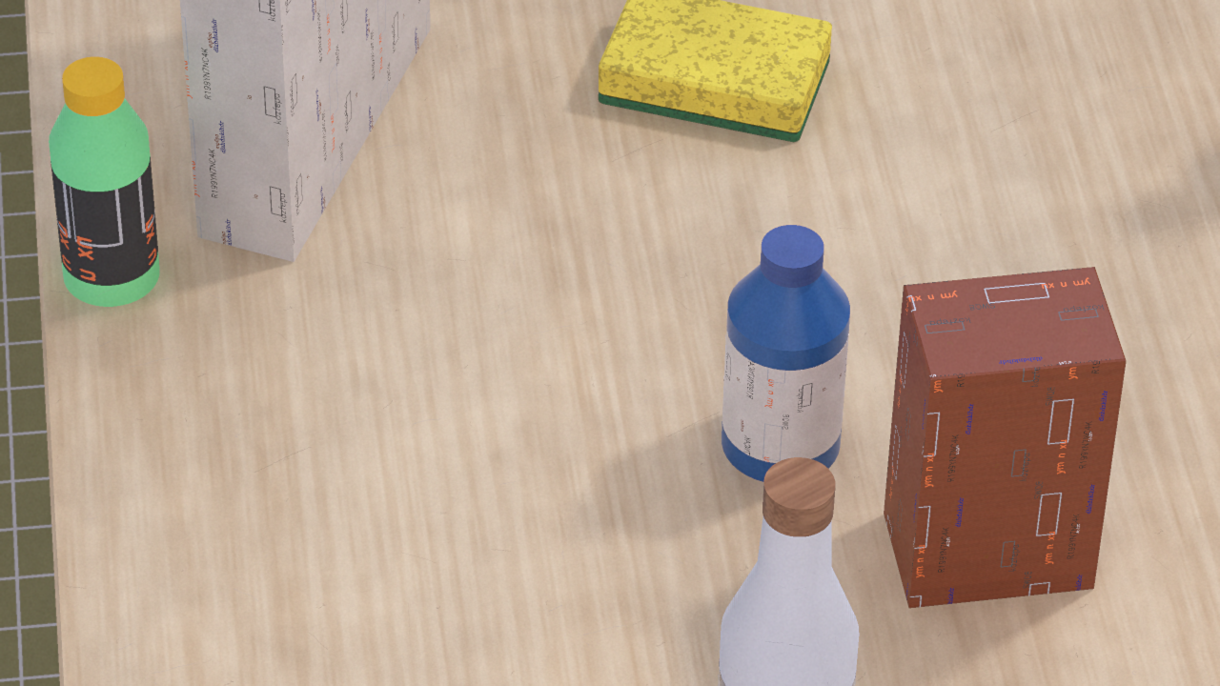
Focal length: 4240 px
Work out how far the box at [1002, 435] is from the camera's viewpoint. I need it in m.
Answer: 2.0 meters
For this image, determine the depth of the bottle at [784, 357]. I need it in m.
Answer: 2.0 meters
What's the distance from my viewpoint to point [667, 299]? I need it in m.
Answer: 2.2 meters
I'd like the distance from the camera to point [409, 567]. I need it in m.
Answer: 2.0 meters
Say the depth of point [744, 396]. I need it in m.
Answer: 2.1 meters
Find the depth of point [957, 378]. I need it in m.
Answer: 1.9 meters
